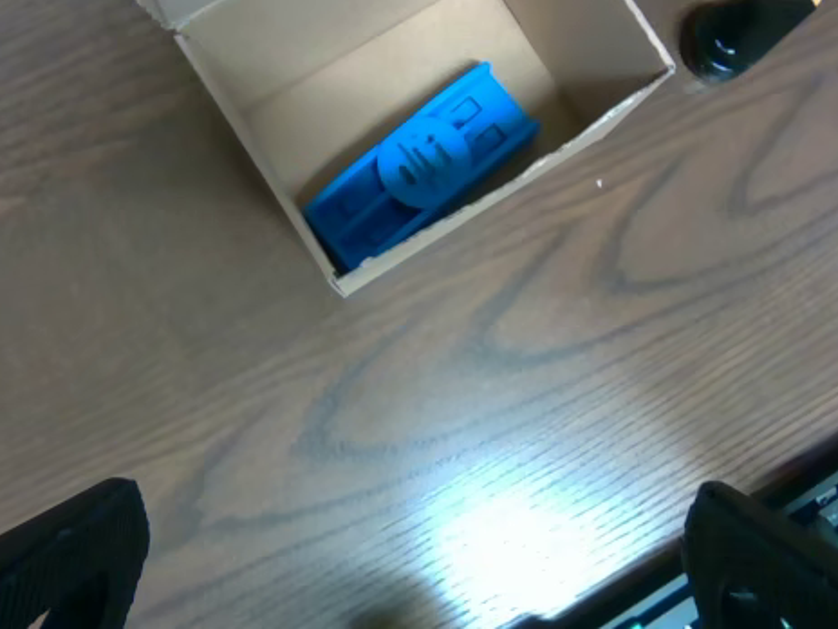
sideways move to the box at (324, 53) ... left 5.3 centimeters
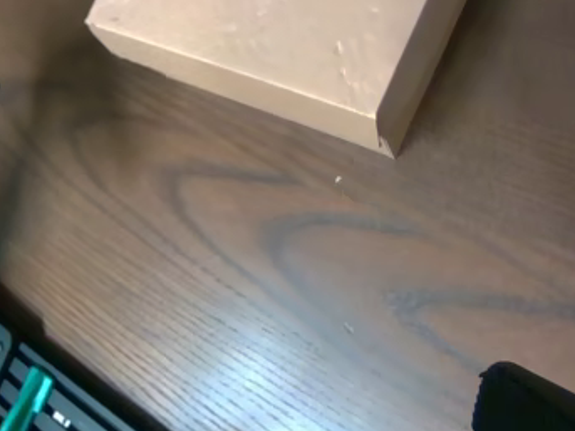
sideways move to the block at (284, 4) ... right 3.6 centimeters
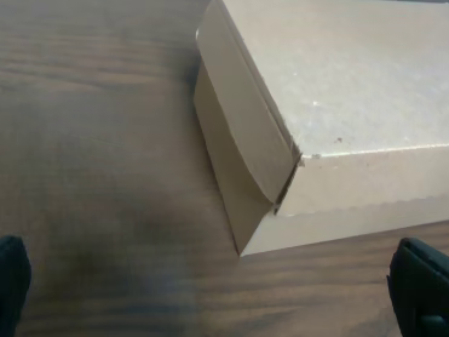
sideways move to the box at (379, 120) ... right 8.4 centimeters
